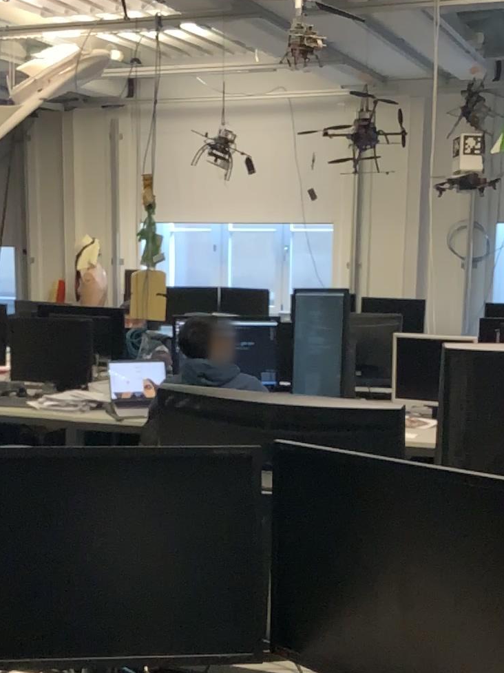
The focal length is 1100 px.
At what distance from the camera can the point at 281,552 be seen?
1779 millimetres

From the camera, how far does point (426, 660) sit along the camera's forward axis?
1.53 m

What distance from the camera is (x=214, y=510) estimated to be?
1.80 meters

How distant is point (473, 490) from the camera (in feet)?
4.85

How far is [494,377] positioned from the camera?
7.08ft

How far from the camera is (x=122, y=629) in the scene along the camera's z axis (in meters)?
1.75

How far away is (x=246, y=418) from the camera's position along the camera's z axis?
2.29 m
